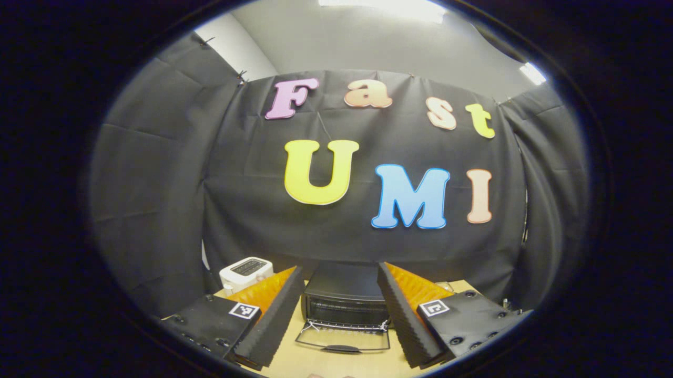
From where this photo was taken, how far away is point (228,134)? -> 80.2 cm
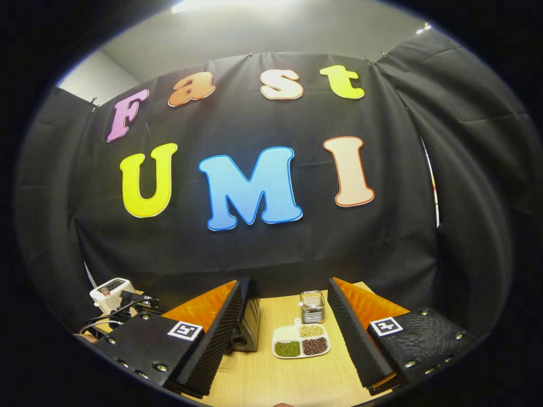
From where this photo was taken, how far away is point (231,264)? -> 62.3 cm
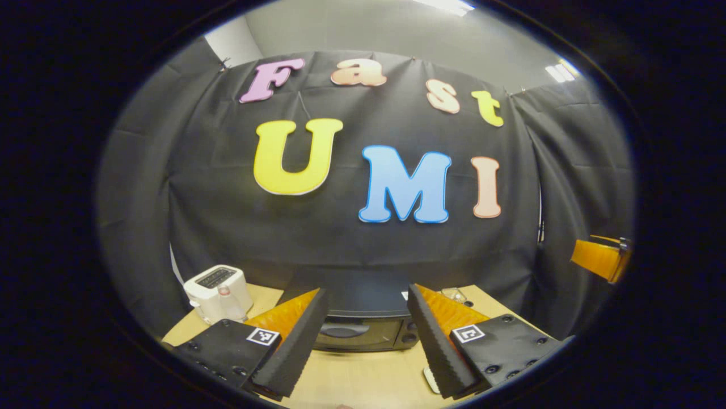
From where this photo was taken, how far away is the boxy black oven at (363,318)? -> 30.9 cm
